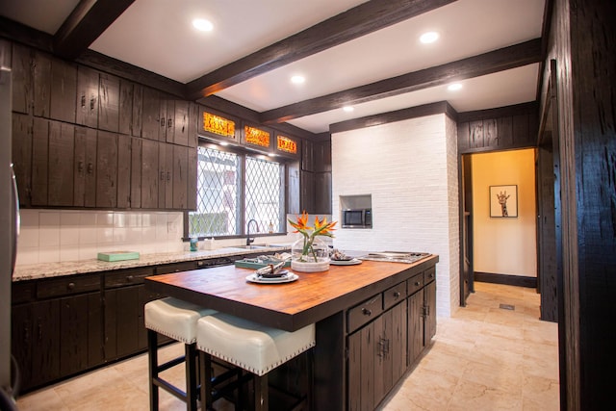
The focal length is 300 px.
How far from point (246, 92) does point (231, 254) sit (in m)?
2.04

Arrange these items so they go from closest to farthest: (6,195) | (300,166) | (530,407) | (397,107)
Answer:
(6,195) → (530,407) → (397,107) → (300,166)

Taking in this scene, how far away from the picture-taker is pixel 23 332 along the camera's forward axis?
7.34ft

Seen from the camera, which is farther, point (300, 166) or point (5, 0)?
point (300, 166)

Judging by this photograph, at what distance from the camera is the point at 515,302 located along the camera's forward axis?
4.66 m

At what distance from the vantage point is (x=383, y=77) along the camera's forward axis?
11.4 ft

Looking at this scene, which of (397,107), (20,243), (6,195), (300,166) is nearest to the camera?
(6,195)

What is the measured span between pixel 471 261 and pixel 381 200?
205 centimetres

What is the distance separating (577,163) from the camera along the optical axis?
3.57 feet

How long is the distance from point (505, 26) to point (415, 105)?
1779 mm

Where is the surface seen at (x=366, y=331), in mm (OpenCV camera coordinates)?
(348, 752, 1818)

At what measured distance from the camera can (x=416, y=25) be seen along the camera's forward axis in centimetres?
248

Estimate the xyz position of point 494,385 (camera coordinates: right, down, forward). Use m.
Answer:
(1.47, 1.42, 2.40)

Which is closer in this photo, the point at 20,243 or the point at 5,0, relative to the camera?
the point at 5,0

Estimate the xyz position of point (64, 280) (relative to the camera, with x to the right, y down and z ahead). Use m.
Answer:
(-1.95, 0.60, 2.43)

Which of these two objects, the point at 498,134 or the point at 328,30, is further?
the point at 498,134

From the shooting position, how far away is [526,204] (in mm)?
5605

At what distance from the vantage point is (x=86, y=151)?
2818 millimetres

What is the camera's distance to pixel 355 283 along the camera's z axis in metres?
1.84

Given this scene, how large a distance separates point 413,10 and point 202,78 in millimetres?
2290

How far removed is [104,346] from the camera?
8.64 feet

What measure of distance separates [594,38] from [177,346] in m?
3.75

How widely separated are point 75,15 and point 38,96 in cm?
77
